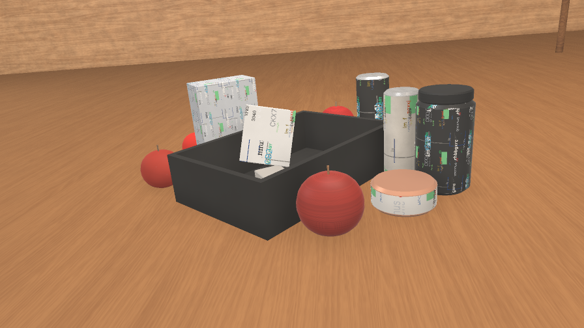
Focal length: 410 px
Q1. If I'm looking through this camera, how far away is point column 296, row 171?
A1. 512 mm

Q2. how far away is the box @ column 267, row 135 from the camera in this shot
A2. 540 mm

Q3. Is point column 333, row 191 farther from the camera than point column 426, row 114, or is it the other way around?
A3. Point column 426, row 114

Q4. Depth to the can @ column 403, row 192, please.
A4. 509 mm

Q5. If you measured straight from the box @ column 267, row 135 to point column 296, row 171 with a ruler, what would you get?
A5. 66 mm

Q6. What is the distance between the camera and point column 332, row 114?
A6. 748 mm

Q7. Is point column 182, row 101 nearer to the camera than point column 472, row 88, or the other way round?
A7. Point column 472, row 88

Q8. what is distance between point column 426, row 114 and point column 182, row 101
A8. 1053 mm

